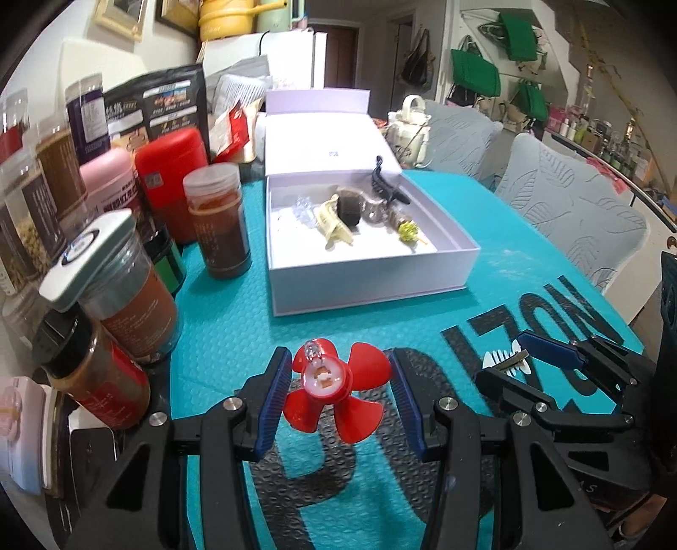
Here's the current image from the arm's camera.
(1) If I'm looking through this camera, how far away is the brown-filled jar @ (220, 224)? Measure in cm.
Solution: 23.2 centimeters.
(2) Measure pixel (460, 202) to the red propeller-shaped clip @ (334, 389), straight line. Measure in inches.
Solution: 19.1 inches.
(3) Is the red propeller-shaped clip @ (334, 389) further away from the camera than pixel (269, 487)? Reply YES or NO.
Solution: NO.
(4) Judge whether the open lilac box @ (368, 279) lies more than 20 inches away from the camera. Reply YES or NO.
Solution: NO.
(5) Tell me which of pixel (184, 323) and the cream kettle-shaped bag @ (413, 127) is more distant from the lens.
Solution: The cream kettle-shaped bag @ (413, 127).
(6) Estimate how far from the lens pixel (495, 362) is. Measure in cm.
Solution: 14.3 centimeters.
